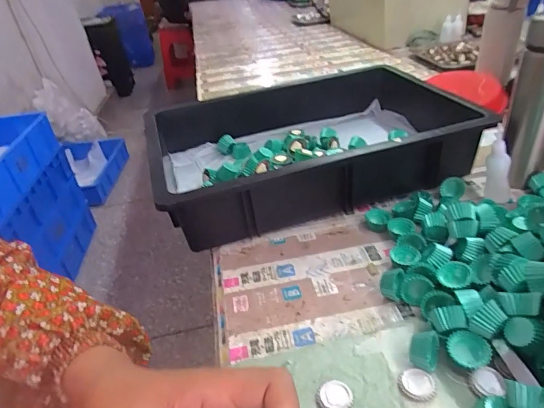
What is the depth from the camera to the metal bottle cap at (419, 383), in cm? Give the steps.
Edges: (398, 385), (435, 385)
Actual span across the line of sight ≈ 3.1 cm
Span in pixels = 435 − 398 = 37 px
Focal length ≈ 390 px
Depth = focal length × actual span ÷ span in pixels = 390 × 3.1 ÷ 37 = 32.7 cm
